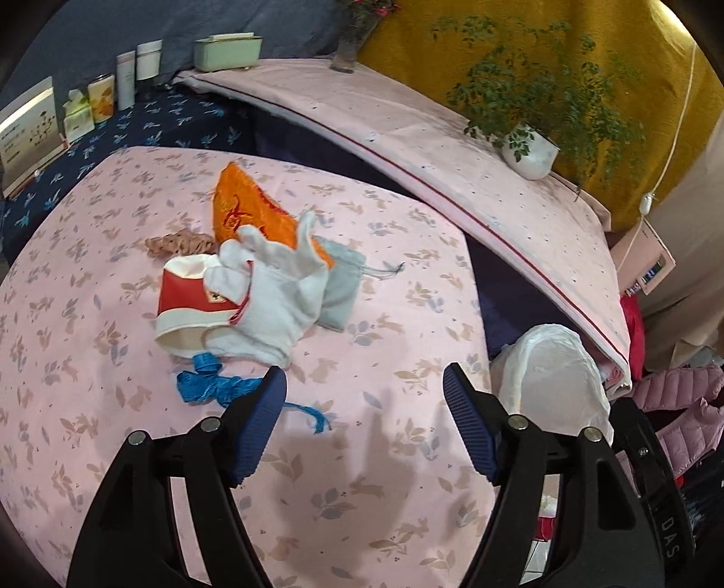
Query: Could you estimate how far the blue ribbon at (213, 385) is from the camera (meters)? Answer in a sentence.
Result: The camera sees the blue ribbon at (213, 385) at a depth of 0.176m.
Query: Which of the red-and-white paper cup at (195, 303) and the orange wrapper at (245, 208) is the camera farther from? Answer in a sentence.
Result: Comparing the red-and-white paper cup at (195, 303) with the orange wrapper at (245, 208), the object at greater depth is the orange wrapper.
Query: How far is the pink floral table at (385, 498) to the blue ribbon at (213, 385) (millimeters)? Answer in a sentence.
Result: In the real scene, the pink floral table at (385, 498) and the blue ribbon at (213, 385) are separated by 159mm, point to point.
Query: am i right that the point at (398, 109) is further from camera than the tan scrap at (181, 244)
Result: yes
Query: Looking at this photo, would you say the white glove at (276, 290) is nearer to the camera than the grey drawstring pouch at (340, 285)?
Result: yes
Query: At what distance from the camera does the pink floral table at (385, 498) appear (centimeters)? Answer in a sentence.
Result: The pink floral table at (385, 498) appears at a camera distance of 17.7cm.
